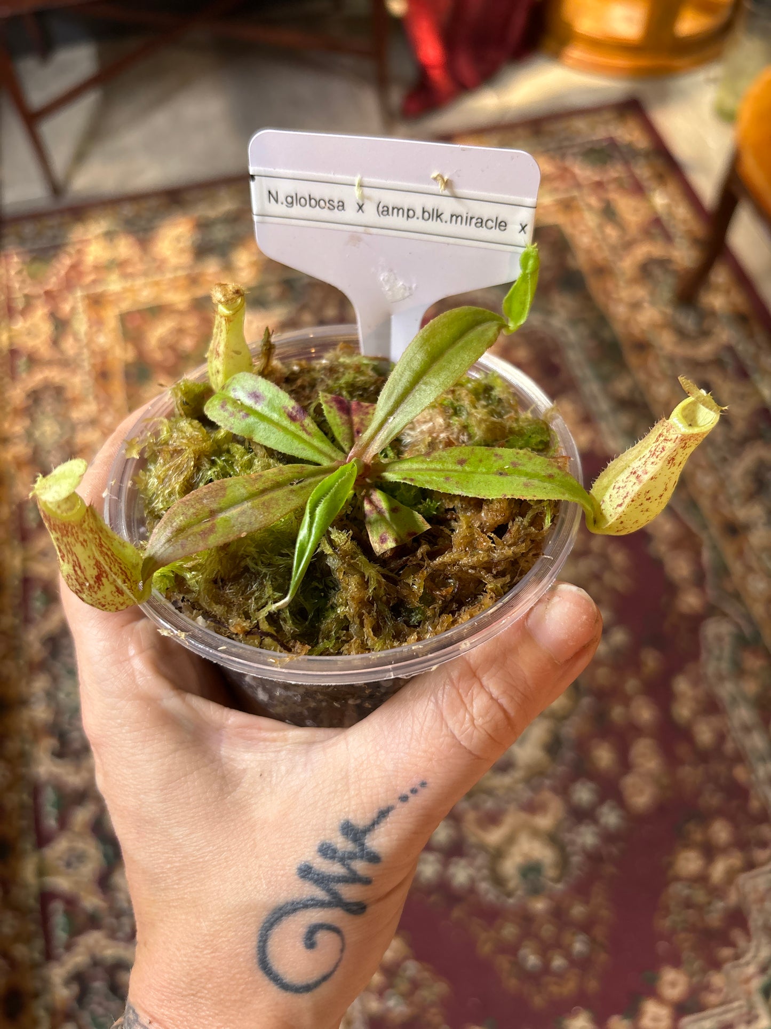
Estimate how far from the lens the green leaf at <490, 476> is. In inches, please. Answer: 10.0 in.
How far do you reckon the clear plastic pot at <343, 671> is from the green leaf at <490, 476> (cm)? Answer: 5.8 cm.
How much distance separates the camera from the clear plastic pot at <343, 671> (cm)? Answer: 26.4 cm.
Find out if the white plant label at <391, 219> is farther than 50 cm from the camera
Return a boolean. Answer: False
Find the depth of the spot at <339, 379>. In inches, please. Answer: 11.9 in.
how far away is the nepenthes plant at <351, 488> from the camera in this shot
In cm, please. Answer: 26.2 cm.
